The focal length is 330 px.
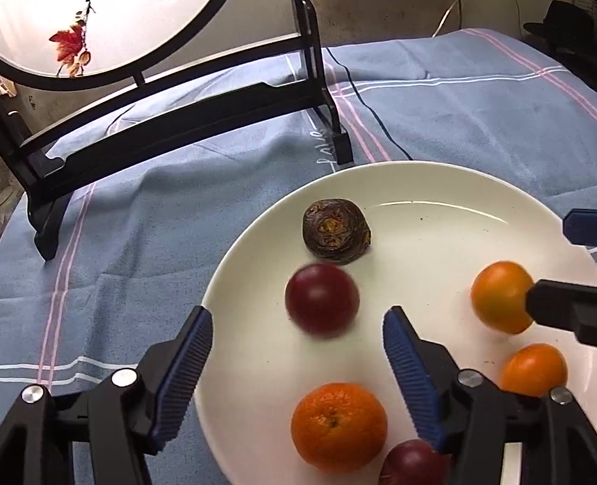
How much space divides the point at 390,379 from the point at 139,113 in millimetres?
491

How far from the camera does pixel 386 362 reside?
0.177m

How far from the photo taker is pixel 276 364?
0.186 m

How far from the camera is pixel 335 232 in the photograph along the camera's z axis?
0.694 feet

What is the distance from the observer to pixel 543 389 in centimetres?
11.7

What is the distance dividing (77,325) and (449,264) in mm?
291

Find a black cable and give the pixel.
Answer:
(372,118)

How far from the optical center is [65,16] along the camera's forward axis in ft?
0.623

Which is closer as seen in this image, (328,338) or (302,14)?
(328,338)

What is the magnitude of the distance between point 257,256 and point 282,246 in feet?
0.064

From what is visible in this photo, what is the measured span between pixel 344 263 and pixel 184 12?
25.9 centimetres

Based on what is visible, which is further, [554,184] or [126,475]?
[554,184]

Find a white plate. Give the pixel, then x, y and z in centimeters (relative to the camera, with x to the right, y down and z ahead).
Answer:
(436, 198), at (10.4, -3.2, 23.4)

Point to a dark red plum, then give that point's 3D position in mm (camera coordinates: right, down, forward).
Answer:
(322, 299), at (13, 30, 175)

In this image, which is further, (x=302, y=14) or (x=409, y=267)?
(x=302, y=14)

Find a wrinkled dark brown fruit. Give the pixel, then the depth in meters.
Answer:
(336, 230), 0.212 meters

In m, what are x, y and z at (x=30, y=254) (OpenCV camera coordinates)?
(-0.312, 0.018, 0.295)

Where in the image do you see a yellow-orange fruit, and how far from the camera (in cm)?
[501, 295], 14.6 cm

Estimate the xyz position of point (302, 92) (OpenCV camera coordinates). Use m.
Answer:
(0.004, -0.153, 0.318)

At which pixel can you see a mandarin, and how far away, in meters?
[338, 426], 0.126 meters

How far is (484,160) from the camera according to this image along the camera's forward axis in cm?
27.8

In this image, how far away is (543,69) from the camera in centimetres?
37.0

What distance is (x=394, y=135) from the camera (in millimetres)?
320
